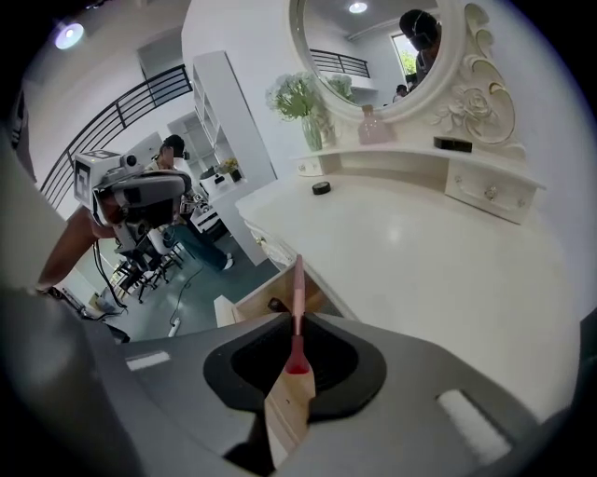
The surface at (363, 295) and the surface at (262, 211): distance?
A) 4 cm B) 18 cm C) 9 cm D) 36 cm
D) 36 cm
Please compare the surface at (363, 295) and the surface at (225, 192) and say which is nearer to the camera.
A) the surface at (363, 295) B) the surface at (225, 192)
A) the surface at (363, 295)
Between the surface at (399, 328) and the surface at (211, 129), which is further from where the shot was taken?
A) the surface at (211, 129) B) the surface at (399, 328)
A) the surface at (211, 129)
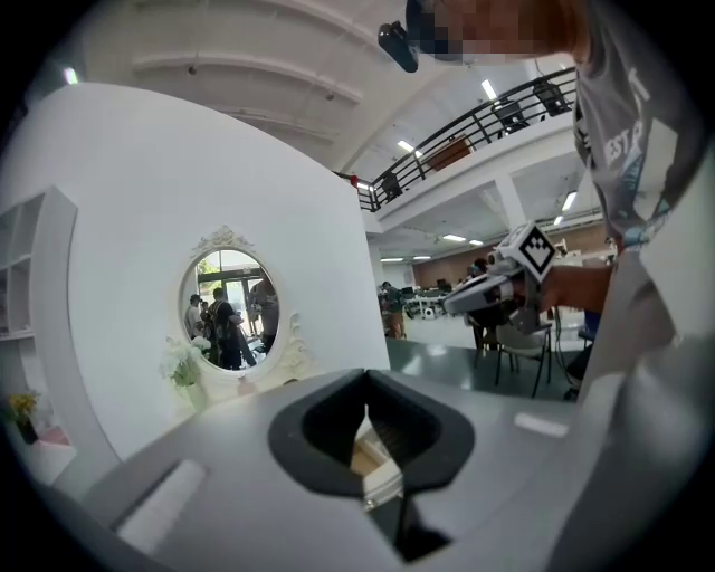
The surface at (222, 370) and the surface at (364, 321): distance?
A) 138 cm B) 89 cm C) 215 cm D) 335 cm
B) 89 cm
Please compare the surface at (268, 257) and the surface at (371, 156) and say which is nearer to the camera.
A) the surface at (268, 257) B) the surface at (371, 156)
A) the surface at (268, 257)
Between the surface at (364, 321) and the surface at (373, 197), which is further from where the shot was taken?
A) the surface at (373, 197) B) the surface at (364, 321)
A) the surface at (373, 197)
